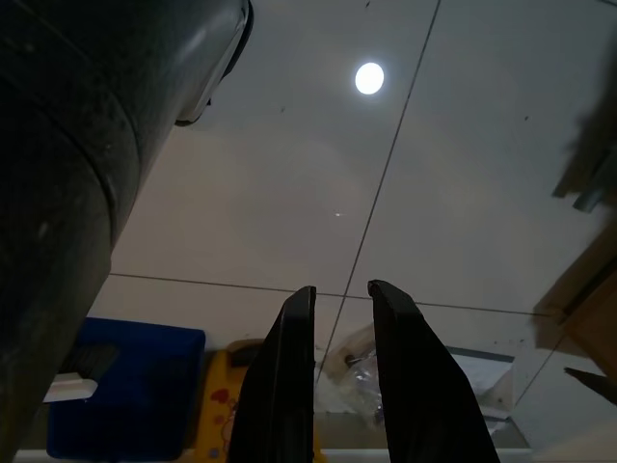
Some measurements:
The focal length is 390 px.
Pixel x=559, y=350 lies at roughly 87 cm from the camera.
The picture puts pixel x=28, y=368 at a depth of 11 cm.
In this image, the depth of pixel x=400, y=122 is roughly 61 cm.
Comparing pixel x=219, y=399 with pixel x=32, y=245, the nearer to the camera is pixel x=32, y=245.
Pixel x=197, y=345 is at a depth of 77 cm.
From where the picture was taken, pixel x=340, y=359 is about 80 cm away.
